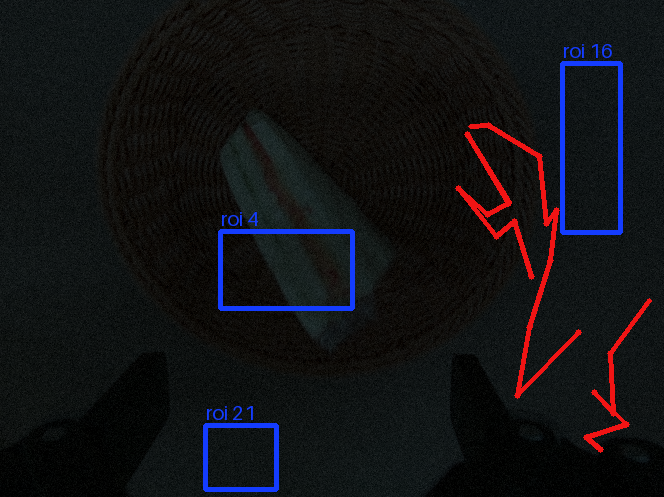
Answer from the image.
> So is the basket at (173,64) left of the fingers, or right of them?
Left.
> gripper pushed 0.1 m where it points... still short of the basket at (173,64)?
Yes.
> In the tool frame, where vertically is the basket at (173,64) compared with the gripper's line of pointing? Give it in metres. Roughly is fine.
0.12 m up.
